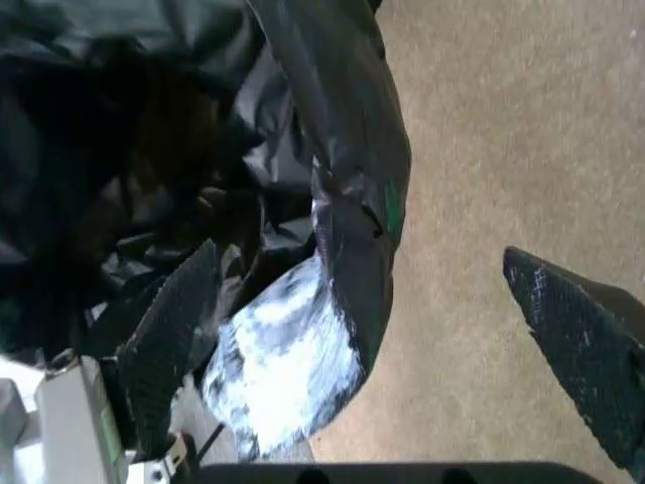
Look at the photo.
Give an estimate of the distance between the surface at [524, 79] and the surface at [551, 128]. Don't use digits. Six centimetres.
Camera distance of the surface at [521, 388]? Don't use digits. Forty-seven centimetres.
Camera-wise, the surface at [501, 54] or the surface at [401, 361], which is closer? The surface at [501, 54].
